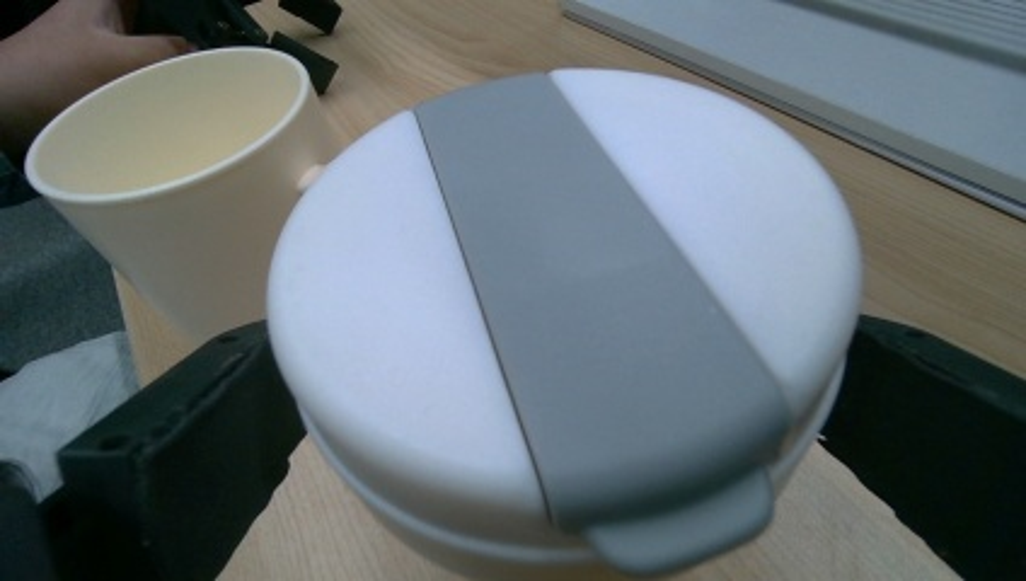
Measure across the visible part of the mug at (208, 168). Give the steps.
Real size ≈ 7.7 cm
Edges: (112, 265), (304, 73)
Size in pixels = √((304 - 112)² + (265 - 73)²) = 272 px
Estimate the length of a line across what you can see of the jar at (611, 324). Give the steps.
Real size ≈ 6.7 cm
Edges: (269, 324), (852, 324)
Size in pixels = 852 - 269 = 583 px
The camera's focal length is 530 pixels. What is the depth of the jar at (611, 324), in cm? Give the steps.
Depth = focal length · real size / size in pixels = 530 · 6.7 / 583 = 6.1 cm
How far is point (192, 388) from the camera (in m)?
0.064
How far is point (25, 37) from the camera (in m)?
0.287
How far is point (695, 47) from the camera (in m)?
0.295
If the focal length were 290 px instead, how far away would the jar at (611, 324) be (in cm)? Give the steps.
Depth = focal length · real size / size in pixels = 290 · 6.7 / 583 = 3.3 cm
